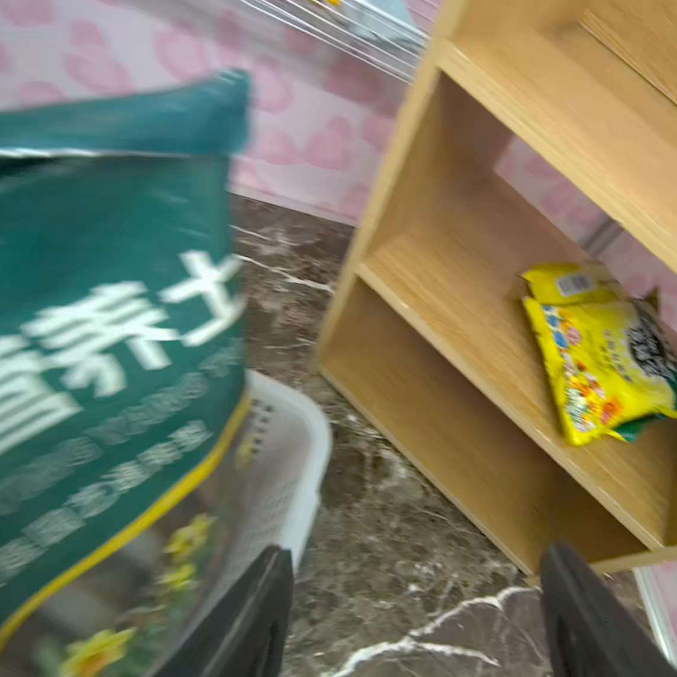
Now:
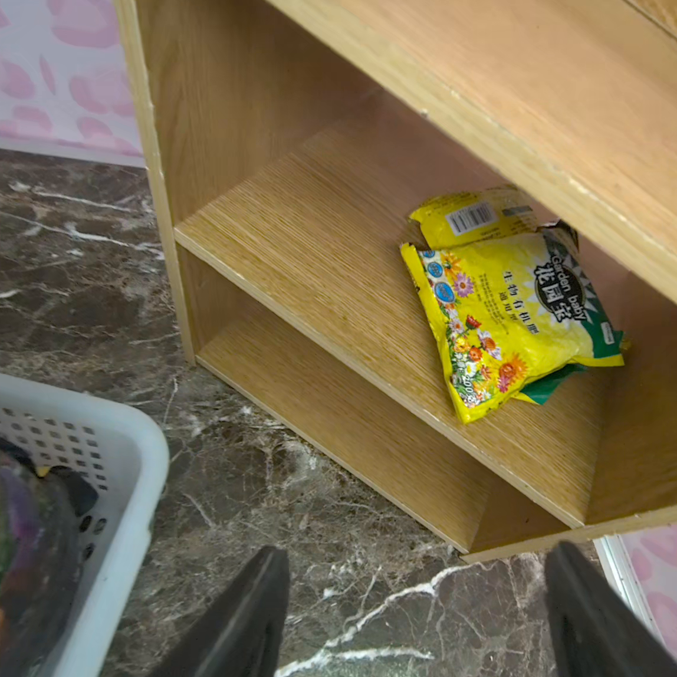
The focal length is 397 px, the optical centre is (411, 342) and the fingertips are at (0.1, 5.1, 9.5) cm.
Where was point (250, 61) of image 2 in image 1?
[442, 153]
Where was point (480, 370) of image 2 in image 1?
[588, 404]
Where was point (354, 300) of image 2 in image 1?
[484, 336]
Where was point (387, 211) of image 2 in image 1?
[502, 270]
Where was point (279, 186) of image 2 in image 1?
[427, 241]
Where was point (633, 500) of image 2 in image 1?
out of view
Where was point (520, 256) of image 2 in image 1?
[616, 319]
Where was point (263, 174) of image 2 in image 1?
[416, 230]
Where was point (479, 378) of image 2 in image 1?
[586, 410]
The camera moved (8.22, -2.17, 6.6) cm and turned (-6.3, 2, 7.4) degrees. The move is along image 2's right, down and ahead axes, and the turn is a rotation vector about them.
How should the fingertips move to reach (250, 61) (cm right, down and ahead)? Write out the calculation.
Match in image 1: (442, 153)
Lens distortion: small
Corrected for the turn = (442, 153) rotated by (6.3, -2, -7.4) degrees = (401, 95)
Disparity in x = 401 - 250 = 151 px
Pixels from centre = 401 - 411 = -10 px
Depth = (focal length × move right - pixels from centre × move ahead) / disparity = (397 × 8.22 - (-10) × 6.6) / 151 = (3263.34 - (-66)) / 151 = 3329.34 / 151 = 22.0 cm
Right of the camera ≈ -9.0 cm
Down from the camera ≈ -14.6 cm
Offset = (right, down, depth) - fingertips = (-9.0, -14.6, 22.0) - (0.1, 5.1, 9.5) = (-9.1, -19.7, 12.5) cm
If I closed now, would that point be between the fingertips? no
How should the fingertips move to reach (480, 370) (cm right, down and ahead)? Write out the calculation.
Match in image 1: (588, 404)
Lens distortion: small
Corrected for the turn = (588, 404) rotated by (6.3, -2, -7.4) degrees = (574, 338)
Disparity in x = 574 - 480 = 94 px
Pixels from centre = 574 - 411 = 163 px
Depth = (focal length × move right - pixels from centre × move ahead) / disparity = (397 × 8.22 - 163 × 6.6) / 94 = (3263.34 - 1075.8) / 94 = 2187.54 / 94 = 23.3 cm
Right of the camera = (x - centre x) × depth / focal length = (480 - 411) × 23.3 / 397 = 4.0 cm
Down from the camera = (y - centre y) × depth / focal length = (370 - 342) × 23.3 / 397 = 1.6 cm
Offset = (right, down, depth) - fingertips = (4.0, 1.6, 23.3) - (0.1, 5.1, 9.5) = (3.9, -3.5, 13.8) cm
If I closed now, would that point be between the fingertips? no
